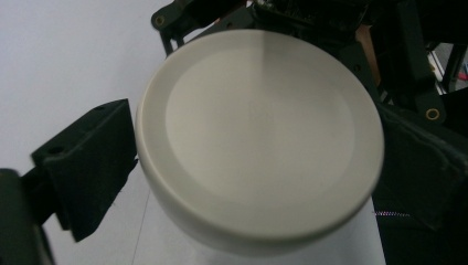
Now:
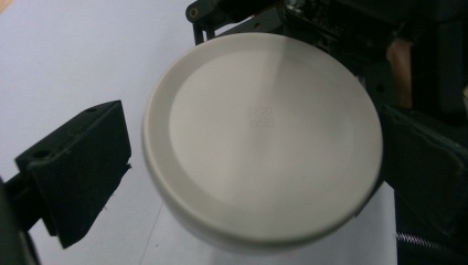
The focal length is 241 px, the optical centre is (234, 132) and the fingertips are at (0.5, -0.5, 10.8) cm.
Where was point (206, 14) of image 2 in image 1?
[173, 21]
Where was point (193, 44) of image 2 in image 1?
[162, 54]
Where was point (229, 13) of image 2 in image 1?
[195, 18]
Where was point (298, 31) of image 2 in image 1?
[270, 26]
